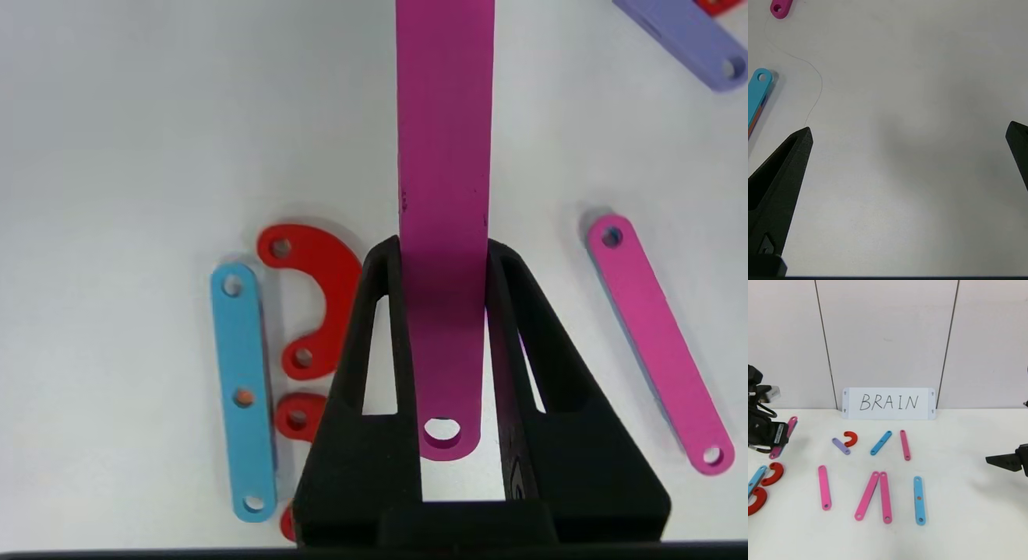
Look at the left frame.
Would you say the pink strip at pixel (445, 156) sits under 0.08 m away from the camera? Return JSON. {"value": false}
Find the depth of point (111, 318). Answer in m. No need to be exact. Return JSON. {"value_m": 0.24}
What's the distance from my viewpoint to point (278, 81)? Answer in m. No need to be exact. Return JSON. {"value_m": 0.22}
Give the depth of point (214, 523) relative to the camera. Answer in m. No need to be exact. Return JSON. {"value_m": 0.25}
